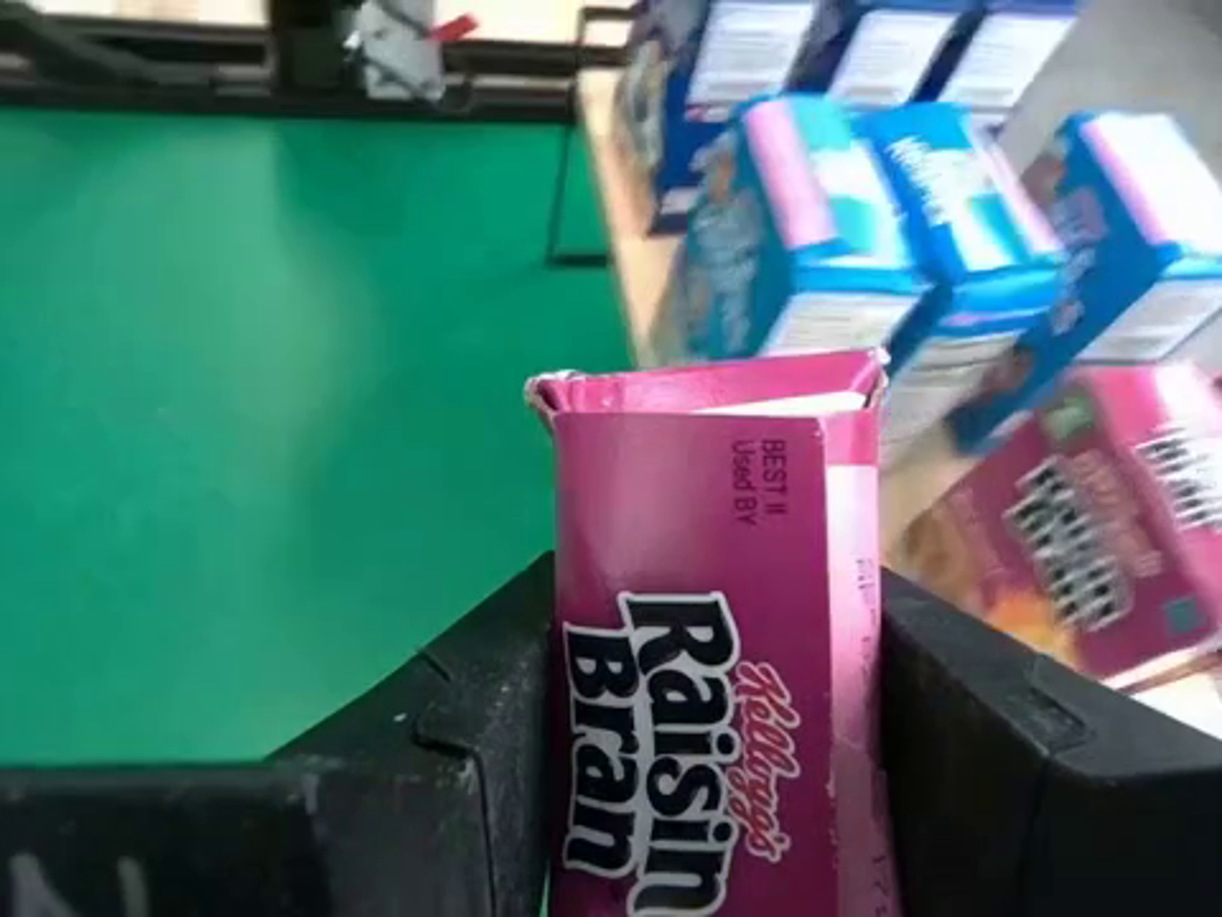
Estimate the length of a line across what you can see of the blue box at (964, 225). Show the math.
Physical span ≈ 8.9 cm
Edges: (956, 107), (976, 389)
Span in the image = √((976 - 956)² + (389 - 107)²) = 283 px
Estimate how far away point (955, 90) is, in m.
0.337
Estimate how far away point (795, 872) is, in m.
0.076
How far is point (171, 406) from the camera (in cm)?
45.0
